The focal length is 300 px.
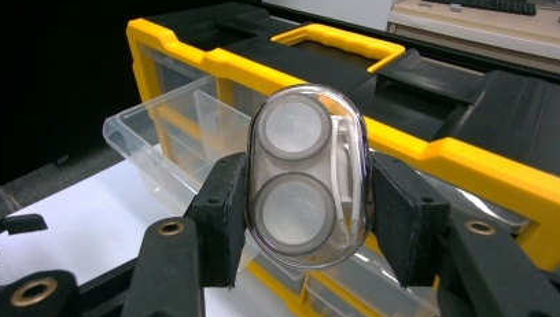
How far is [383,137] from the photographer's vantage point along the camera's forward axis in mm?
176

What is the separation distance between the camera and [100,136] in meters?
1.500

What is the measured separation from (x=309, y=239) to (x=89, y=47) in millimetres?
1499

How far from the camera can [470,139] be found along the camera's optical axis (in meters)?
0.161

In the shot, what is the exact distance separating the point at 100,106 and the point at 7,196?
552 millimetres

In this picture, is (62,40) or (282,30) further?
(62,40)

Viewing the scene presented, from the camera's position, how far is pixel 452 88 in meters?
0.214

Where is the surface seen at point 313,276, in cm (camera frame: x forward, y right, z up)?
(30.7, 3.5, -12.2)

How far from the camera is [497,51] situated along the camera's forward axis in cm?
107.8

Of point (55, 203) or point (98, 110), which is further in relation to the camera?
point (98, 110)

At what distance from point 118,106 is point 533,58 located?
1.751 metres

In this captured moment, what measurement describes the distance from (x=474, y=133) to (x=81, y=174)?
1.663 metres

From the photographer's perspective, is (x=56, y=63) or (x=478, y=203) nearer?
(x=478, y=203)

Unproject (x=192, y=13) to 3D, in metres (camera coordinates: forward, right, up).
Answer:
(0.339, -0.099, 0.166)

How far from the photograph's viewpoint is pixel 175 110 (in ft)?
0.792

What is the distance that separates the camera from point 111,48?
51.77 inches

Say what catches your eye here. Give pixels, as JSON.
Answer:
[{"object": "open drawer", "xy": [162, 143]}, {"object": "clear oval case", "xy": [308, 174]}]

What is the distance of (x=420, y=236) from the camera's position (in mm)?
68
